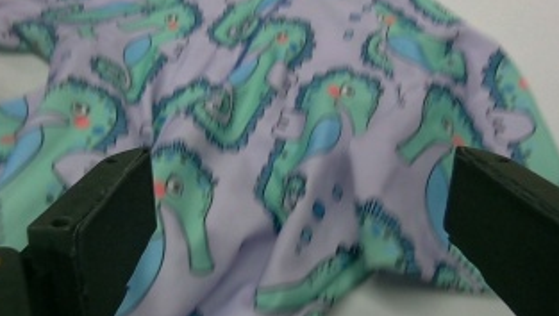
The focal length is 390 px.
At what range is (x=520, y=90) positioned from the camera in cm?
22.5

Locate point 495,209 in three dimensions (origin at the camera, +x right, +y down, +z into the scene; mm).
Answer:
(45, 11, 83)

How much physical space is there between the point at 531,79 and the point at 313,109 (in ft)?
0.433

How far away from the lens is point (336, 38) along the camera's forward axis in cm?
26.3

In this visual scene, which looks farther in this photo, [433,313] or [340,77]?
[340,77]

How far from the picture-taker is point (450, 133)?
0.655 feet

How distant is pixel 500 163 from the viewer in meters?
0.088

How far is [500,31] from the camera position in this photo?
10.24 inches

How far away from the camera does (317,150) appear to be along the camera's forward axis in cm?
19.6

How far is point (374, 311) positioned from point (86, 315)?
122 millimetres

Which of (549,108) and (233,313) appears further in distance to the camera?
(549,108)

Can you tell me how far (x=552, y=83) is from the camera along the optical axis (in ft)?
0.747

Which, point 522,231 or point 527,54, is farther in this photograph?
point 527,54

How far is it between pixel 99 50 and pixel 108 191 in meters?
0.213

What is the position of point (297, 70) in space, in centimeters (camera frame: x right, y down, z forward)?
(1.1, -5.6, 24.7)

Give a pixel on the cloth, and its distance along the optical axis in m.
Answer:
[274,106], 0.232 m

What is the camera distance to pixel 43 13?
1.054ft

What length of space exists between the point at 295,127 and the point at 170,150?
70 millimetres
